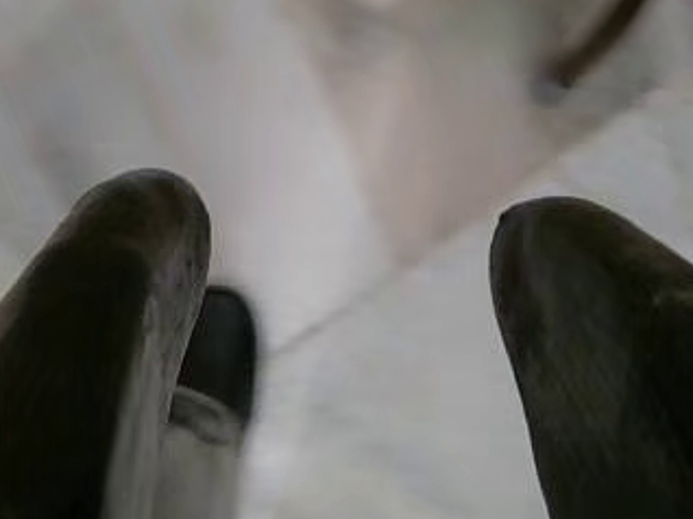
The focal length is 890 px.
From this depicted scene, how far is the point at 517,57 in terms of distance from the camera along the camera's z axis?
0.652m

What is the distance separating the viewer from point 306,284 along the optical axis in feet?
2.143

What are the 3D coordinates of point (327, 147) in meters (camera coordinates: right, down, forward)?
(-0.015, -0.085, 0.642)

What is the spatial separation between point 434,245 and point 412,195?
4.1 centimetres

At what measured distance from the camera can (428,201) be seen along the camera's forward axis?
0.658 metres

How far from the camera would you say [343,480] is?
678 mm

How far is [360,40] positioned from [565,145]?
175 mm

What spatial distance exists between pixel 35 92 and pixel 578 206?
57.5 centimetres

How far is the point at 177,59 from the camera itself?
0.618 metres

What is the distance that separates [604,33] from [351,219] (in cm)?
21.9

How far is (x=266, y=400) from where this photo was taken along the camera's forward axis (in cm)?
66.1

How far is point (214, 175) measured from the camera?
633 millimetres

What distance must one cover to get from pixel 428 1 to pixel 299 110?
12.6 cm

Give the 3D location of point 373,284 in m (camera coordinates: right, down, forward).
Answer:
(0.019, 0.017, 0.660)

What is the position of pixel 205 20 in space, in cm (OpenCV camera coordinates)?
(-10.4, -17.6, 61.7)

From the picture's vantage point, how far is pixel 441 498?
0.690m

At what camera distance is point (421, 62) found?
643mm

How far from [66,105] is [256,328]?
216mm
